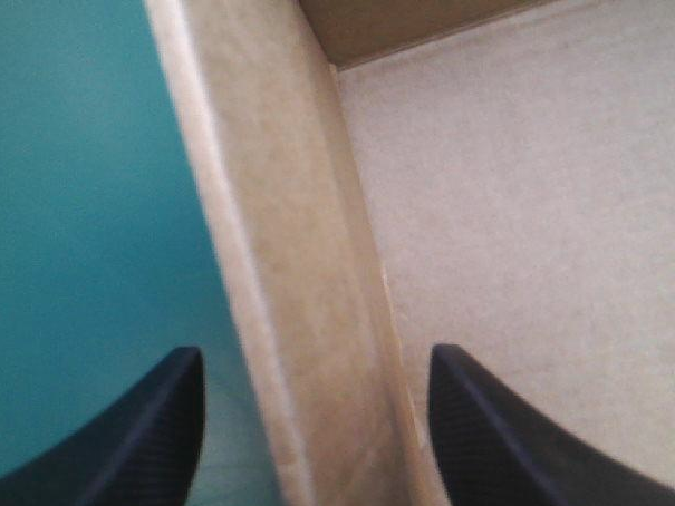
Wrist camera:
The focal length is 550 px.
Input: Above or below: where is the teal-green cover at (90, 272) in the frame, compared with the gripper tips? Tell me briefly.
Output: In the frame, the teal-green cover at (90, 272) is above the gripper tips.
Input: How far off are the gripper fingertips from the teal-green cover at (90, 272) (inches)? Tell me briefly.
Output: I estimate 4.1 in.
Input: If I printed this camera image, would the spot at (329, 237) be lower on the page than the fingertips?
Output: No.
